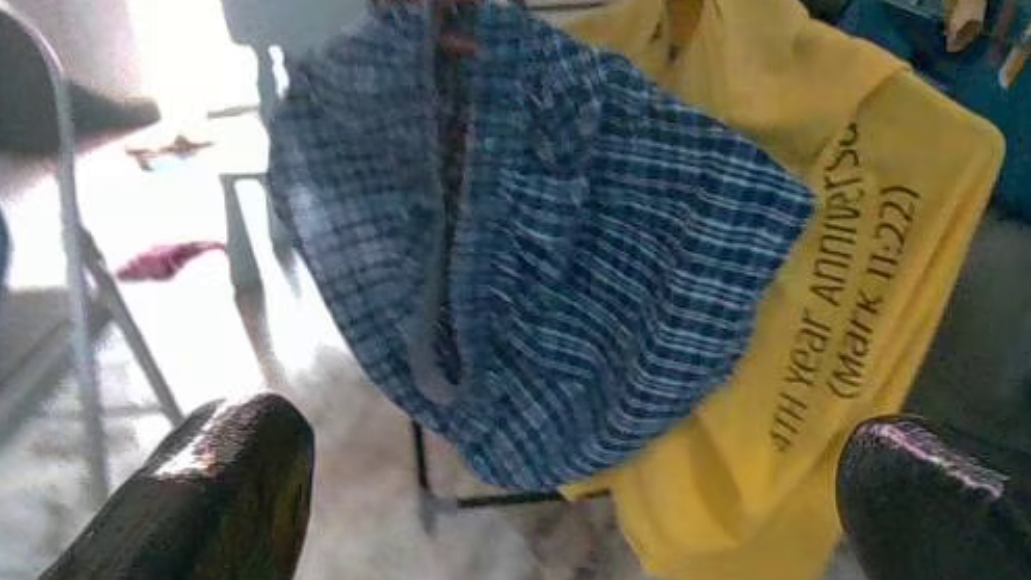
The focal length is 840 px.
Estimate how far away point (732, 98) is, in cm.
52.4
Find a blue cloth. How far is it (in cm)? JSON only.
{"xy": [576, 292], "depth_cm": 58.0}
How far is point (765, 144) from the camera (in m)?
0.527
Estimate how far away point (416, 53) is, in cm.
53.2
